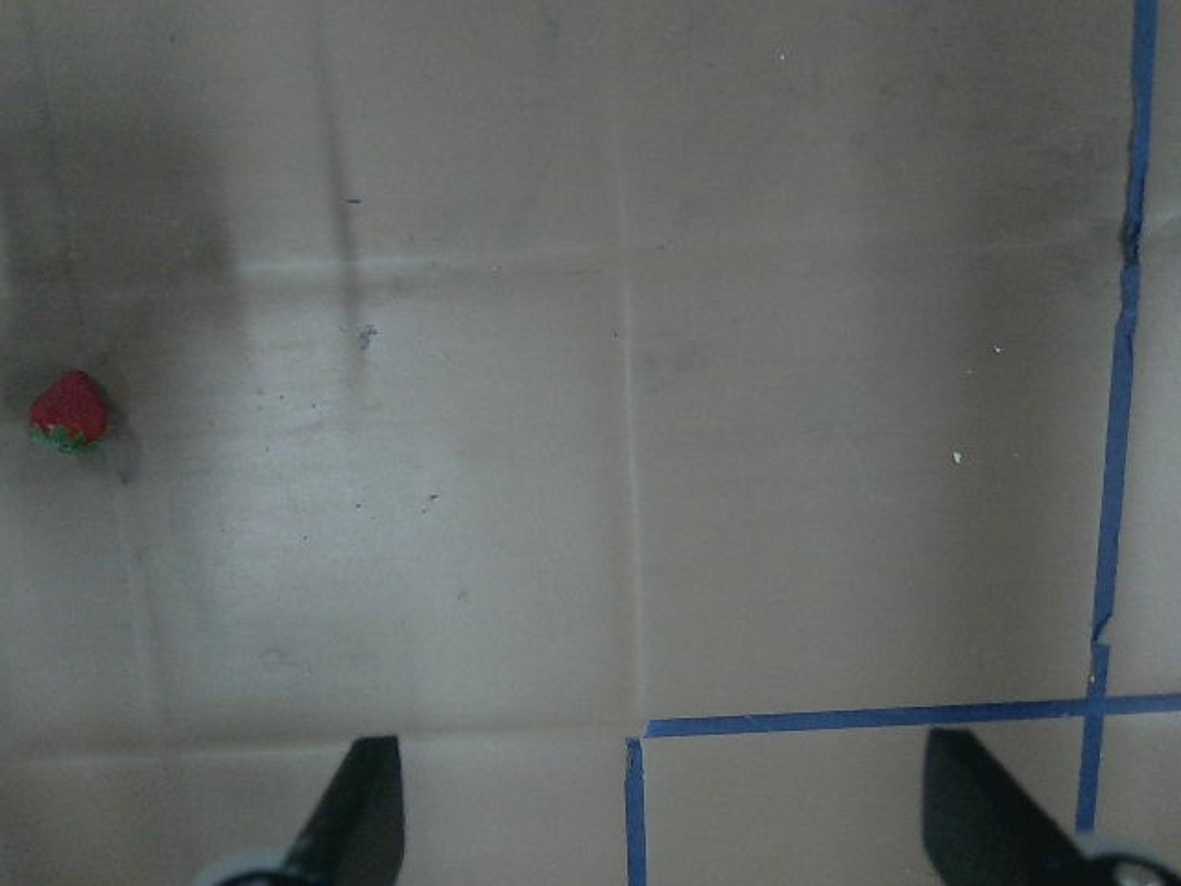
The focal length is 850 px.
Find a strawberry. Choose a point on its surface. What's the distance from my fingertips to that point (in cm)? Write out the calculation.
Where the fingertips would meet: at (659, 758), depth ≈ 16.0 cm
Strawberry: at (67, 416), depth ≈ 39.3 cm
Ahead = object depth − fingertip depth = 39.3 − 16.0 = 23.3 cm
Right of the fingertips ≈ -25.8 cm
Down from the fingertips ≈ -7.0 cm
Total distance = √(ahead² + right² + down²) = √(23.3² + (-25.8)² + (-7.0)²) = 35.5 cm
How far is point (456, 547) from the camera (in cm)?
42.1
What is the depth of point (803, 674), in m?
0.43
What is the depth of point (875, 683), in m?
0.44
